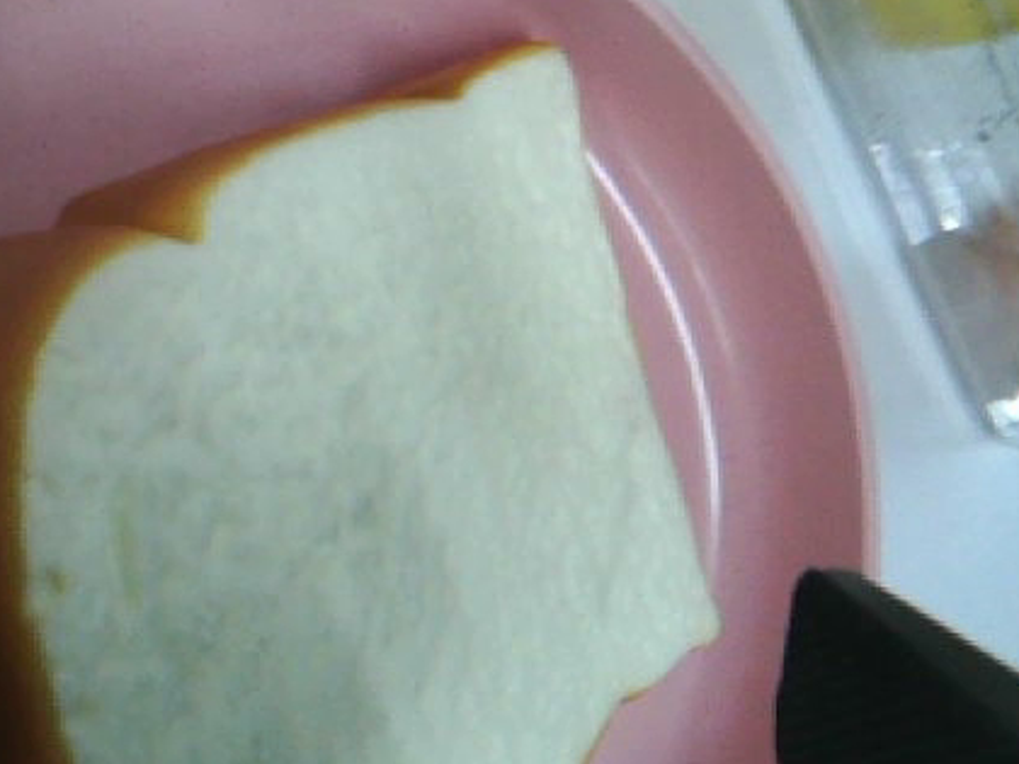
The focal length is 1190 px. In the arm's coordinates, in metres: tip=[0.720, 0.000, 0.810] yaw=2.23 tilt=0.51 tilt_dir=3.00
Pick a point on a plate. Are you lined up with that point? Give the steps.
Plate: pixel (73, 6)
Spot straight below the gripper: (169, 537)
Offset right in the picture ≈ -0.016 m
Offset up in the picture ≈ 0.081 m
Picture right, in the arm's axes = (cos(yaw), sin(yaw)) = (cos(2.23), sin(2.23)) = (-0.612, 0.790)
Picture up, in the arm's axes = (-sin(yaw), cos(yaw)) = (-0.790, -0.612)
Move = offset right * picture right + offset up * picture up = -0.016 * (-0.612, 0.790) + 0.081 * (-0.790, -0.612) = (-0.054, -0.062) m
Goal = tip + move = (0.720, 0.000) + (-0.054, -0.062) = (0.666, -0.062) m
Distance to move = sqrt((-0.054)^2 + (-0.062)^2) = 0.082 m
Lined up (within 0.02 m)? 0.082 >= 0.02, so no
